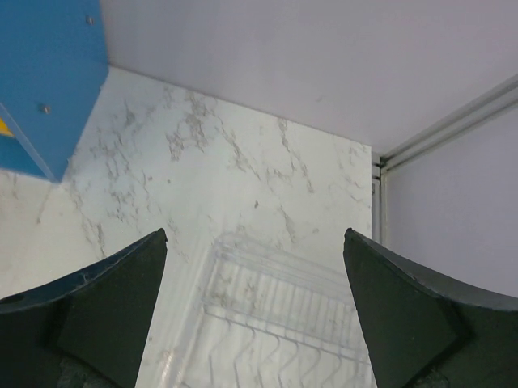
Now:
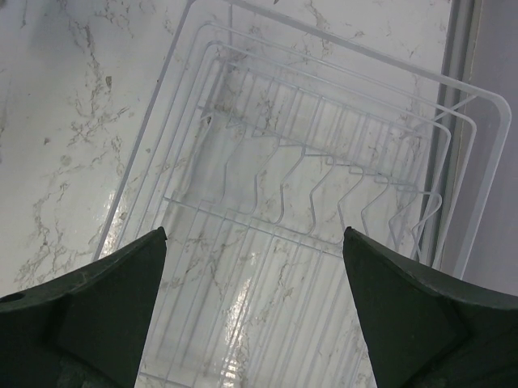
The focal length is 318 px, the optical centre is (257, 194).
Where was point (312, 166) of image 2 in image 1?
[290, 341]
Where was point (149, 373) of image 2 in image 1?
out of view
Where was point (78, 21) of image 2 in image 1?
[91, 221]
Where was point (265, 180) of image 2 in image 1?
[253, 358]
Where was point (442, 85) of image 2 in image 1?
hidden
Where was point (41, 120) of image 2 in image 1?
hidden
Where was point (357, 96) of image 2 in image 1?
[318, 279]
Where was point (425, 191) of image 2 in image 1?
hidden
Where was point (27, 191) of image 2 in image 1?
out of view
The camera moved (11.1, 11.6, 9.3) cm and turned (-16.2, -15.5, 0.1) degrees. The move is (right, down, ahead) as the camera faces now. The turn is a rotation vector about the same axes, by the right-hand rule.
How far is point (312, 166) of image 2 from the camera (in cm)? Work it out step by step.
Match in image 1: (290, 341)
Lens distortion: small
Corrected for the turn = (290, 341) rotated by (16.2, 15.5, -0.1) degrees = (375, 247)
Parallax in y = 247 − 166 = 81 px
Pixels from centre = 247 − 194 = 53 px
Depth = (focal length × move down − pixels from centre × move ahead) / parallax = (318 × 11.6 − 53 × 9.3) / 81 = (3688.8 − 492.9) / 81 = 3195.9 / 81 = 39.5 cm
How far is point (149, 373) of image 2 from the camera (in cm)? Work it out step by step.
Match in image 1: out of view, so can't triangulate
Estimated depth ≈ 36.7 cm
